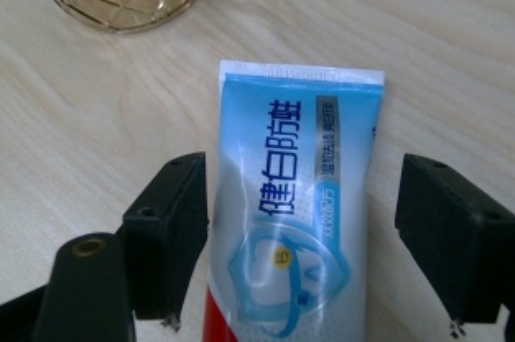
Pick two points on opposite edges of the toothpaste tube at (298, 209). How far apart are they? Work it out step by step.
Real span: about 4.3 cm
Opposite edges: (217, 204), (364, 214)
Span in pixels = sqrt((364 - 217)^2 + (214 - 204)^2) = 147 px
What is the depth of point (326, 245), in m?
0.10
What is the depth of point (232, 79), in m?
0.13
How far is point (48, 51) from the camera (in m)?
0.15
